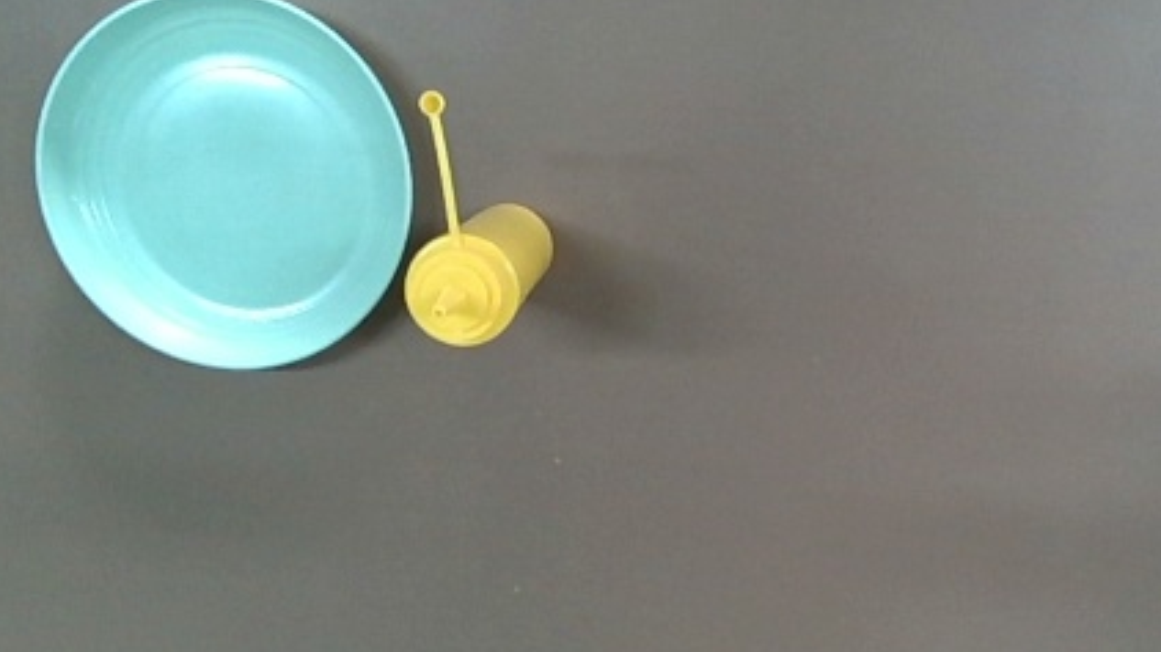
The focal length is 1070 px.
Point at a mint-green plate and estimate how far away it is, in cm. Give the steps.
Location: (224, 155)
Endpoints: (37, 177), (411, 177)
Size in pixels = 411 - 37 = 374 px
True size ≈ 19.7 cm
Distance from the camera = focal length · true size / size in pixels = 1070 · 19.7 / 374 = 56.4 cm
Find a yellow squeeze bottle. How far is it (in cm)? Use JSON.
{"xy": [474, 273], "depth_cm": 43.1}
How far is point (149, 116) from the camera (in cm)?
56.5
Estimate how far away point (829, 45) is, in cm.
56.0
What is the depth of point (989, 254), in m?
0.58
